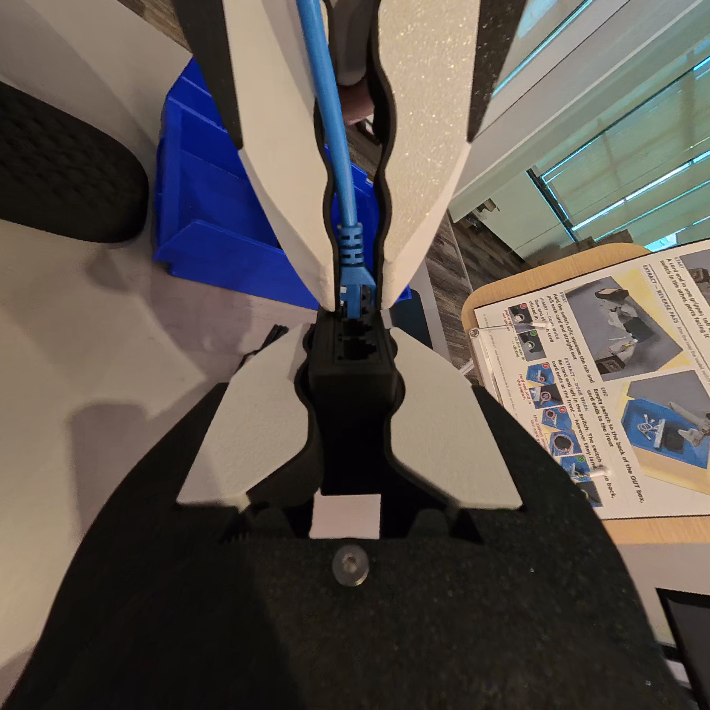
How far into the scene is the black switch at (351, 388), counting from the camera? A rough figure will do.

3 inches

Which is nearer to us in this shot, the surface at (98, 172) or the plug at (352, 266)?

The plug at (352, 266)

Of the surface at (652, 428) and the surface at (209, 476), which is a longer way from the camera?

The surface at (652, 428)

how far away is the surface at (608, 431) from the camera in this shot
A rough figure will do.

14 inches

